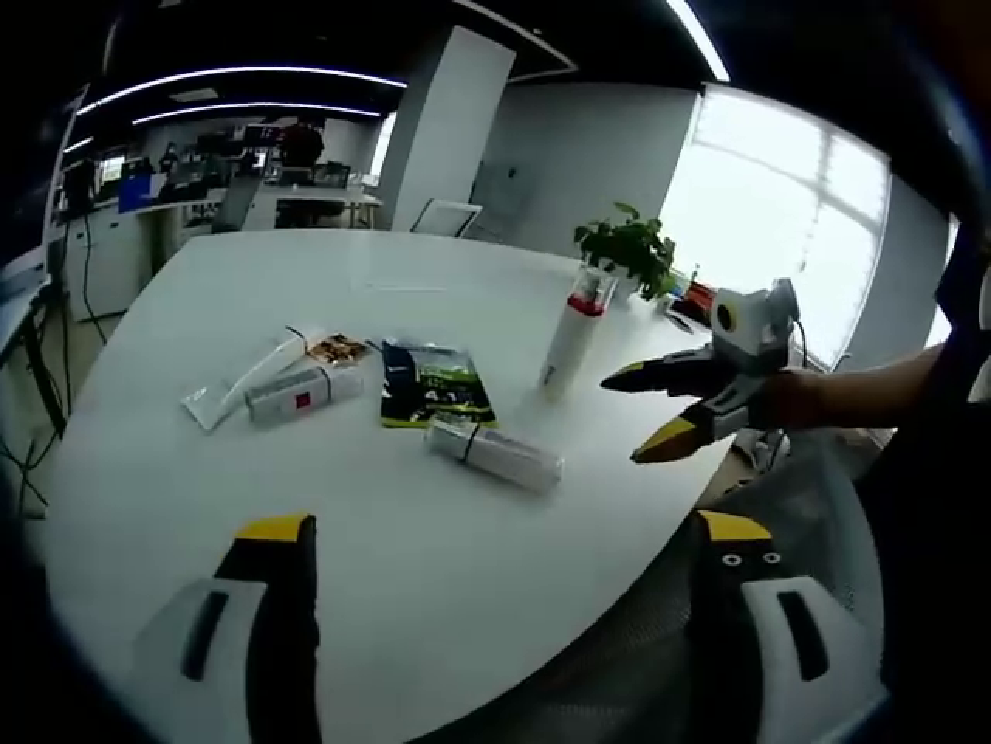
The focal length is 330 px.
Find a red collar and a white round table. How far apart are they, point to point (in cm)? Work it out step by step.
Red collar: at (572, 337), depth ≈ 36.5 cm
White round table: at (389, 510), depth ≈ 21.6 cm
Difference across the image ≈ 21.6 cm
Depth difference = 36.5 − 21.6 = 14.9 cm
Straight-line distance = √(difference across the image² + depth difference²) = √(21.6² + 14.9²) = 26.2 cm
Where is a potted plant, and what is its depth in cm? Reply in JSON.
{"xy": [626, 247], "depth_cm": 96.7}
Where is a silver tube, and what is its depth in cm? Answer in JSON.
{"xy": [493, 453], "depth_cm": 27.0}
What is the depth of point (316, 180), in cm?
278.9
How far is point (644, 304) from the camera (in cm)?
120.4
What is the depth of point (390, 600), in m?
0.158
